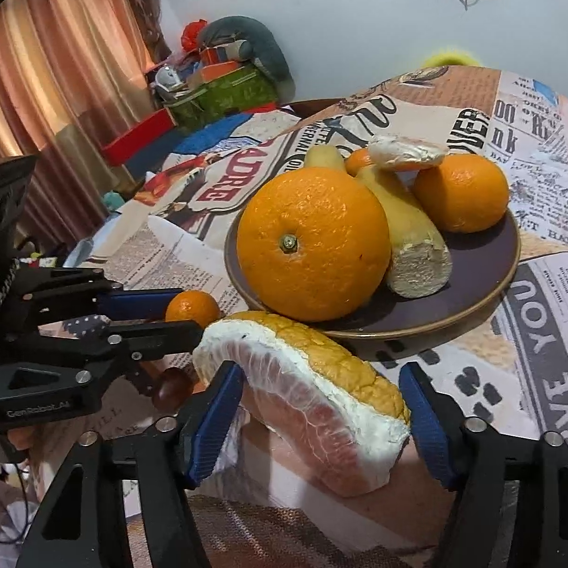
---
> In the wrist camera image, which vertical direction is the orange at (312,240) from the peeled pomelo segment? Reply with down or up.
Up
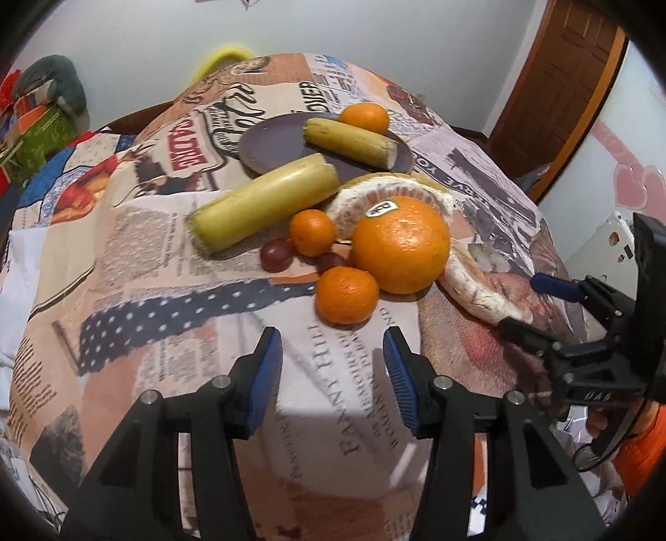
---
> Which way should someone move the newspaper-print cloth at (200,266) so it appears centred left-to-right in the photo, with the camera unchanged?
Right
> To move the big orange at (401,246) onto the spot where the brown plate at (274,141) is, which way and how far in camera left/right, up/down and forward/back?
0.108 metres left, 0.134 metres up and 0.118 metres forward
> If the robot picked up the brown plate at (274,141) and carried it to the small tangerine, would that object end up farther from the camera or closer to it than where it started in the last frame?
Closer
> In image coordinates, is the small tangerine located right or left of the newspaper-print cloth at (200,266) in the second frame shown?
Right
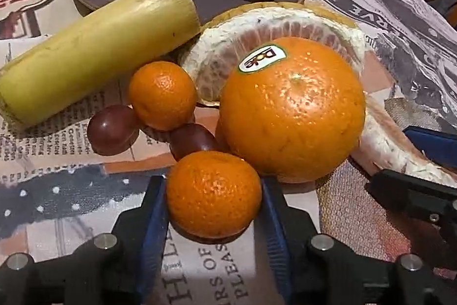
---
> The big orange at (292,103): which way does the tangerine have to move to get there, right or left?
Right
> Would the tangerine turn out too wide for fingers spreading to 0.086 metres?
No
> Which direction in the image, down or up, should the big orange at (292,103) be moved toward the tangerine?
Down
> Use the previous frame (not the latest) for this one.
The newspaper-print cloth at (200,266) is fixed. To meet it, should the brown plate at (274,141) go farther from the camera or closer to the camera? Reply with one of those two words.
Closer
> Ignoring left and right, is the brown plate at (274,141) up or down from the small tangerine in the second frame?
Up
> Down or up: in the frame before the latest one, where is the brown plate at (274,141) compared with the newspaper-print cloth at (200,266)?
Up
